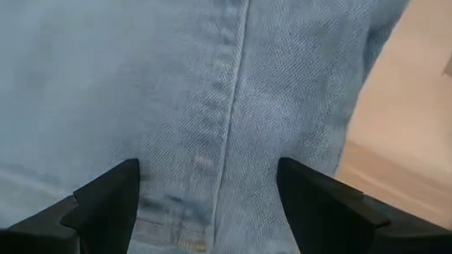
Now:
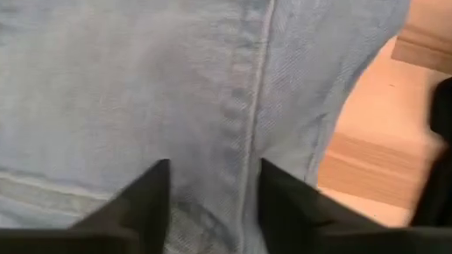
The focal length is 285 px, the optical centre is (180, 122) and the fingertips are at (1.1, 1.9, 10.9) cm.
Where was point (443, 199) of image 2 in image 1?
out of view
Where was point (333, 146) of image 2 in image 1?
[354, 161]
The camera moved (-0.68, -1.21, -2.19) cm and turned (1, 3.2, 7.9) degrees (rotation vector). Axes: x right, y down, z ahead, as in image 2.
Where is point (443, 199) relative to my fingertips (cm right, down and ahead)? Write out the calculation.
In image 1: out of view, so can't triangulate
Depth by eye: about 18.0 cm
Right of the camera: about 16.8 cm
Down from the camera: about 4.9 cm
From the fingertips = (right, down, depth) - fingertips = (16.8, 4.9, 18.0) - (1.1, 1.9, 10.9) = (15.7, 3.0, 7.1) cm
Would closing now pinch that exact spot? no
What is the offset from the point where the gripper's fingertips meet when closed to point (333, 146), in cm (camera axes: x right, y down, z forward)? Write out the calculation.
In image 1: (354, 161)
Lens distortion: small
With the camera's turn undone = (354, 161) rotated by (-1, -3.2, -7.9) degrees = (337, 142)
Shift in x = 337 - 333 = 4 px, too small to triangulate
Depth by eye: about 17.8 cm
Right of the camera = (x - centre x) * depth / focal length = (333 - 180) * 17.8 / 285 = 9.6 cm
Down from the camera = (y - centre y) * depth / focal length = (146 - 122) * 17.8 / 285 = 1.5 cm
From the fingertips = (right, down, depth) - fingertips = (9.6, 1.5, 17.8) - (1.1, 1.9, 10.9) = (8.5, -0.4, 6.9) cm
Would closing now pinch that exact spot? no
